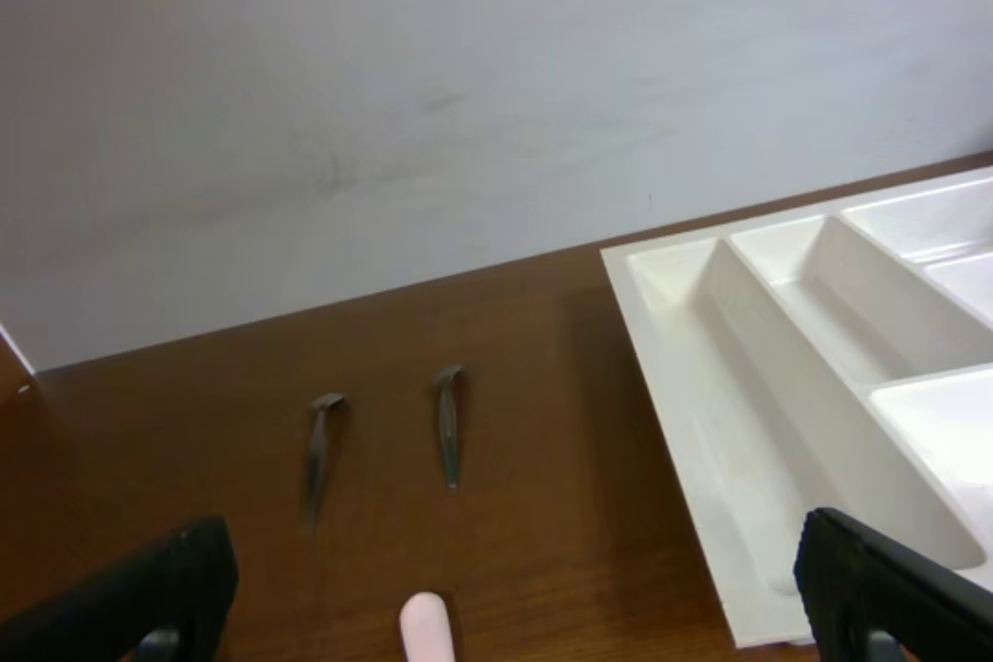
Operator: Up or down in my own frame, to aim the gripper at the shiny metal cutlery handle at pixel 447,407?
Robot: Down.
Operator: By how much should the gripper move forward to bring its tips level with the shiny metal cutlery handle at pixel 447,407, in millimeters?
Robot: 287 mm.
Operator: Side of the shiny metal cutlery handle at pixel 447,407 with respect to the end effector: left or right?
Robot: Left.
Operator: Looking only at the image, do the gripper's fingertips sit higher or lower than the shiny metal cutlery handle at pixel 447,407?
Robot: Lower.
